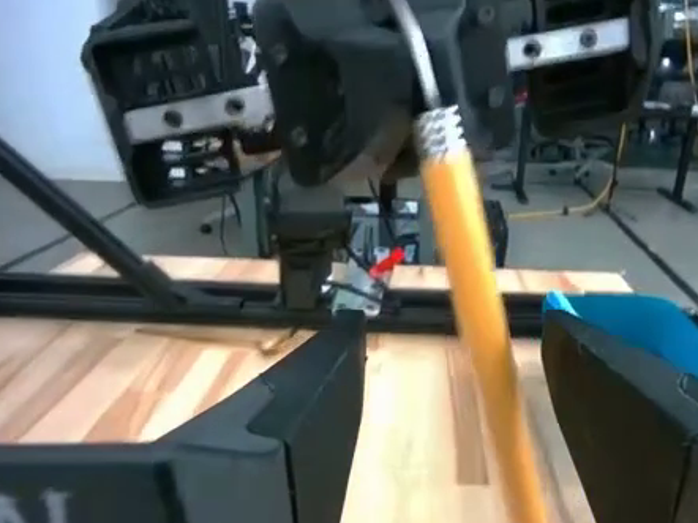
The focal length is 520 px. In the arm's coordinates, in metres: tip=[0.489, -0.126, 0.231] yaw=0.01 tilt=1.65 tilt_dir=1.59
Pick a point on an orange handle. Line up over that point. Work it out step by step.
Orange handle: pixel (466, 285)
Spot straight below the gripper: (466, 335)
Error right in the picture ≈ -0.002 m
Error up in the picture ≈ -0.001 m
Picture right, in the arm's axes = (cos(yaw), sin(yaw)) = (cos(0.01), sin(0.01)) = (1.000, 0.010)
Picture up, in the arm's axes = (-sin(yaw), cos(yaw)) = (-0.010, 1.000)
Move = error right × picture right + error up × picture up = -0.002 × (1.000, 0.010) + (-0.001) × (-0.010, 1.000) = (-0.002, -0.001) m
Target = tip + move = (0.489, -0.126) + (-0.002, -0.001) = (0.487, -0.127) m
Distance to move = √((-0.002)² + (-0.001)²) = 0.002 m
Lined up before the move (within 0.02 m)? 0.002 < 0.02, so yes
